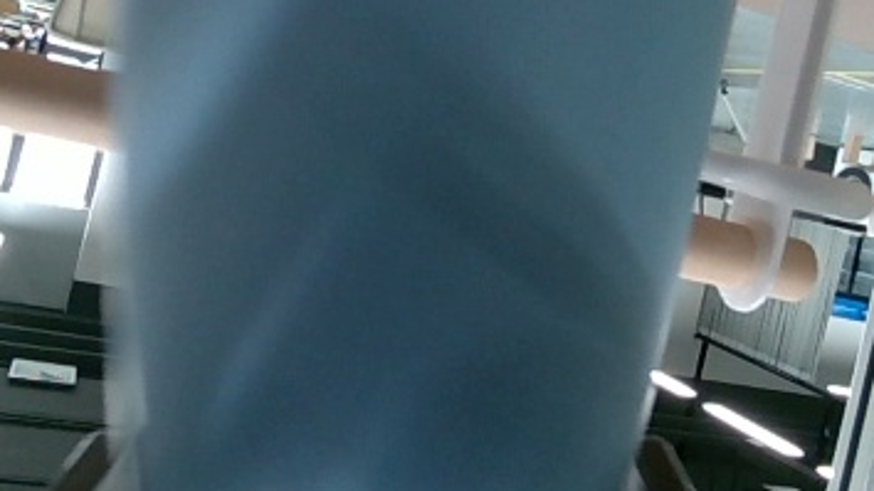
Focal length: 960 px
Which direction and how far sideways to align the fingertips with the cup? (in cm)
Right by 0.6 cm

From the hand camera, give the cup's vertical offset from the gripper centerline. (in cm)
Up by 4.4 cm

